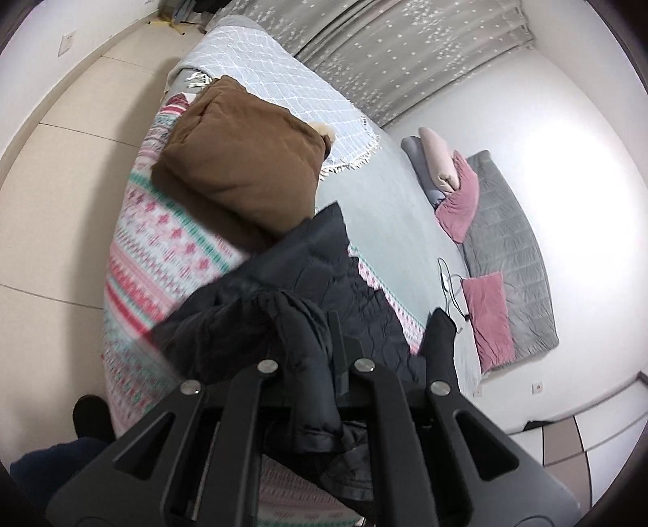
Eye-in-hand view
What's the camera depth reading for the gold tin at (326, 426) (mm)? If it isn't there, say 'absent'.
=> absent
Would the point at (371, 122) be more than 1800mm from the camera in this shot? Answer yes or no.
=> No.
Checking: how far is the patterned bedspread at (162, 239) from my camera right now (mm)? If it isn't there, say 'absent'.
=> 267mm.
